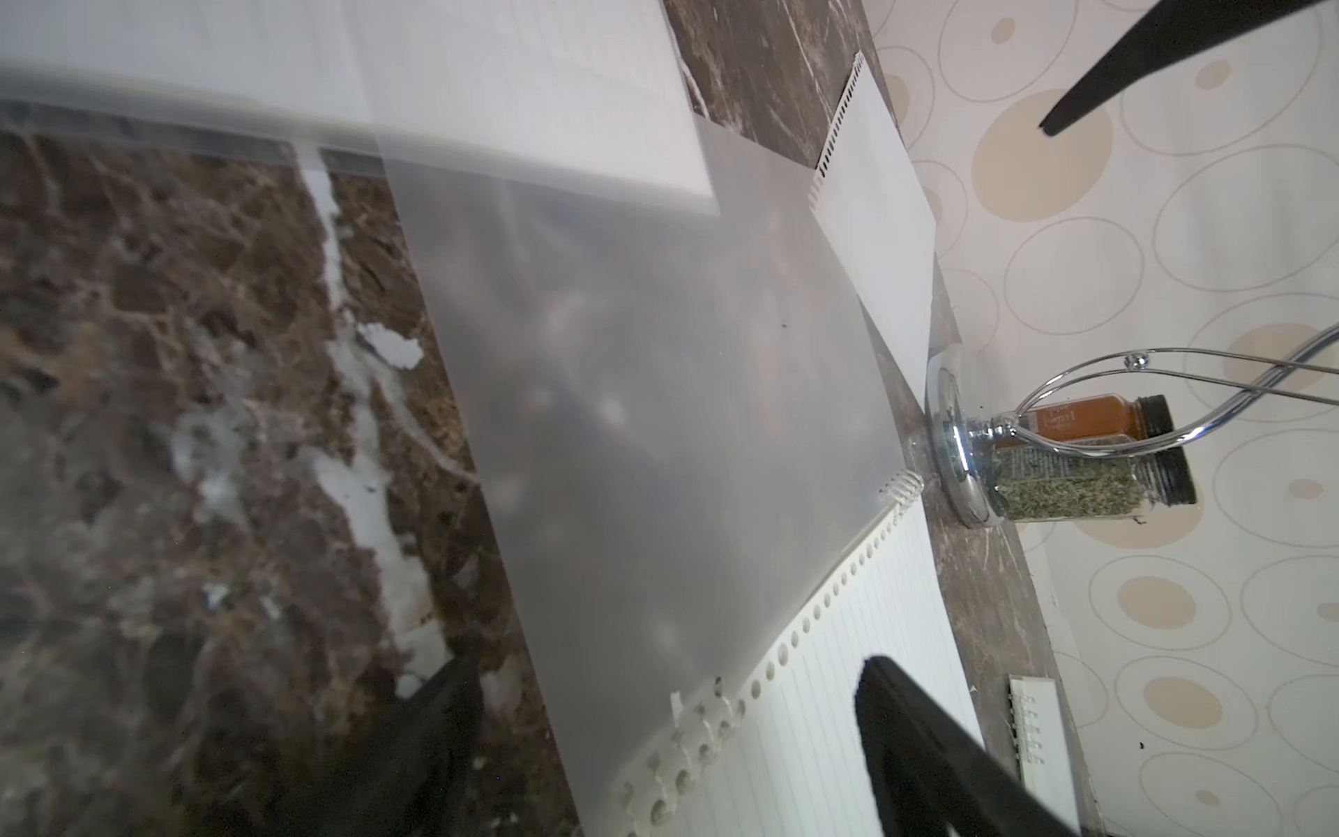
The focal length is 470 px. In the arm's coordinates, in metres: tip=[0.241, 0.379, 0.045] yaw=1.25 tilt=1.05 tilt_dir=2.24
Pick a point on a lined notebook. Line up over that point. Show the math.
Lined notebook: pixel (755, 765)
Spot straight below the gripper: (582, 666)
Offset right in the image: about 0.070 m
Offset up in the image: about -0.033 m
Image right, in the arm's axes = (cos(yaw), sin(yaw)) = (cos(1.25), sin(1.25)) = (0.315, 0.949)
Image up, in the arm's axes = (-sin(yaw), cos(yaw)) = (-0.949, 0.315)
Move = offset right * image right + offset up * image up = 0.070 * (0.315, 0.949) + (-0.033) * (-0.949, 0.315) = (0.053, 0.056) m
Target = tip + move = (0.241, 0.379) + (0.053, 0.056) = (0.294, 0.435) m
Length of the move = sqrt(0.053^2 + 0.056^2) = 0.077 m
Lined up before the move (within 0.02 m)? 0.077 >= 0.02, so no
